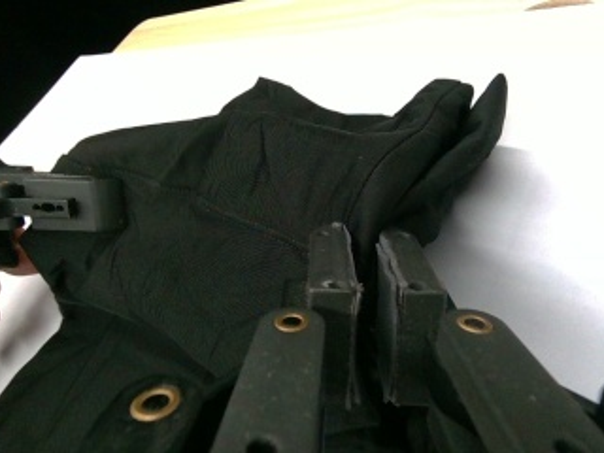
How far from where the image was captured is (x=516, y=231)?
0.14 metres

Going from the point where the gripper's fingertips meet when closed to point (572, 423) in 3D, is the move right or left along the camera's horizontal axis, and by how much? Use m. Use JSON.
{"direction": "right", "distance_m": 0.019}

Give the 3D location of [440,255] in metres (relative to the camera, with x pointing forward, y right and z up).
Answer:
(0.147, 0.051, -0.011)

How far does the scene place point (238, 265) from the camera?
6.32 inches

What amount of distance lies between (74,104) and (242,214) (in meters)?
0.39

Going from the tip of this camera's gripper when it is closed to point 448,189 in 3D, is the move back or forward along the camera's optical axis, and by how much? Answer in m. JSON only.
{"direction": "forward", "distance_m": 0.024}

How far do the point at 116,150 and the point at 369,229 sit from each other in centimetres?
13.4

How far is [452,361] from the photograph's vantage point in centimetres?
6.0

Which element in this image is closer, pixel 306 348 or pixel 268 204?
pixel 306 348

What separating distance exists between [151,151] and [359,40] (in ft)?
0.49

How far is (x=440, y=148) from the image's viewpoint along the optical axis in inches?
5.05

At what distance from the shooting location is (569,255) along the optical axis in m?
0.12

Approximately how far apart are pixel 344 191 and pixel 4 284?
294 mm

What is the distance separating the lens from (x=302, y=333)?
0.07 meters

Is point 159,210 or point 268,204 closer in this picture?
point 268,204

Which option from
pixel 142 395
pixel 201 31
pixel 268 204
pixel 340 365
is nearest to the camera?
pixel 142 395

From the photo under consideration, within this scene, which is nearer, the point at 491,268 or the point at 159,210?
the point at 491,268

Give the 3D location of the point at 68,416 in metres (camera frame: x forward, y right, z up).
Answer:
(0.191, -0.107, -0.087)

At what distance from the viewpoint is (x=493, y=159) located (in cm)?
15.9

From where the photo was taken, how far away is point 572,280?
0.12 metres

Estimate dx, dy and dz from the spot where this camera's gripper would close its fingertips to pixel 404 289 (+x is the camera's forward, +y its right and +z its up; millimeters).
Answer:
(-38, 6, -5)

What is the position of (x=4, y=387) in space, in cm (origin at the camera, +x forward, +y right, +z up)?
(22.5, -15.9, -8.7)

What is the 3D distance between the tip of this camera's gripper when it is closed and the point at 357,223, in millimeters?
8

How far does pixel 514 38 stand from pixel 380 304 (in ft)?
0.56

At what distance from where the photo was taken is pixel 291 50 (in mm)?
289

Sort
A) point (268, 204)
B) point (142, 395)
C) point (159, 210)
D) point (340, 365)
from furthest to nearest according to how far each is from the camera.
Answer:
point (159, 210), point (268, 204), point (340, 365), point (142, 395)

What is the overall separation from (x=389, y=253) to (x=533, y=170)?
0.301 feet
